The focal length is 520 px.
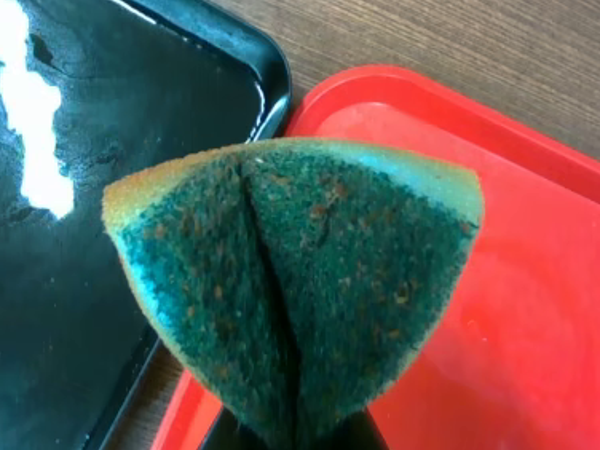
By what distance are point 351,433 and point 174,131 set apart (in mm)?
194

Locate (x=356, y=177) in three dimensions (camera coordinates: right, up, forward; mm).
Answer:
(8, 7, 73)

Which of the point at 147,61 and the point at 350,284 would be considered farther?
the point at 147,61

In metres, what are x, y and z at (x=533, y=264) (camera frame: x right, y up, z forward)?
(0.120, -0.020, 0.267)

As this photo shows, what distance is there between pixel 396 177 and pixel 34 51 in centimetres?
21.6

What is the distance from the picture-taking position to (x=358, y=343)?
0.236 feet

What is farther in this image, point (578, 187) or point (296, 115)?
point (578, 187)

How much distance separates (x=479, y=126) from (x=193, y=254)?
8.62 inches

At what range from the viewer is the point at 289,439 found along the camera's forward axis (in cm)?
6.7

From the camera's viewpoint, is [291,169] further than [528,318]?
No

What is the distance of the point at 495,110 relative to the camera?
251 millimetres

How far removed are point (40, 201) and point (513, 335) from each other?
236 millimetres

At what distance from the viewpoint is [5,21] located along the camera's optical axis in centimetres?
22.6

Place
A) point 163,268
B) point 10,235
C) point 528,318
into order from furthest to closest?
point 528,318, point 10,235, point 163,268

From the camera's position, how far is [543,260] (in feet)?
0.878

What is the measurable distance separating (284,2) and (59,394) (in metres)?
0.209

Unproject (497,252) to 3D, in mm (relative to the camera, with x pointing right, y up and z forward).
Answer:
(100, -14, 263)

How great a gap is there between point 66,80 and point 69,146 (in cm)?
3.0

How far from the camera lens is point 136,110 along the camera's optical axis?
0.770ft

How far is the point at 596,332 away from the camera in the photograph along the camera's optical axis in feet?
0.894

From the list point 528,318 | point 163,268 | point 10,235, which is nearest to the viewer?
point 163,268

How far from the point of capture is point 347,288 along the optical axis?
0.074 metres

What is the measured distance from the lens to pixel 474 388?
0.857ft
